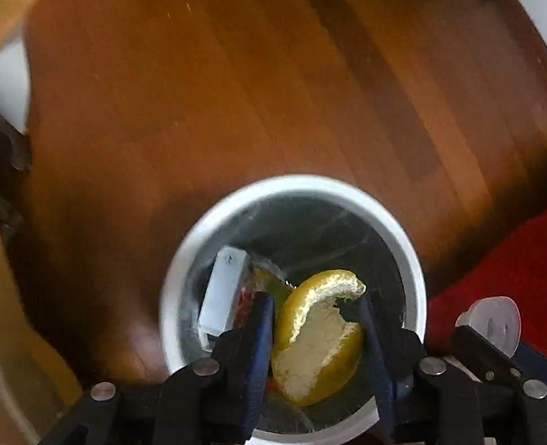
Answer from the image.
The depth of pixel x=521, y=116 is 88.2 centimetres.
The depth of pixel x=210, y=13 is 59.2 centimetres.
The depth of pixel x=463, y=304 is 46.3 centimetres.
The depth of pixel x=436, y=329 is 45.1 centimetres.
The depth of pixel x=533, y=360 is 14.8 centimetres.
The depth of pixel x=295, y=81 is 62.7 centimetres.
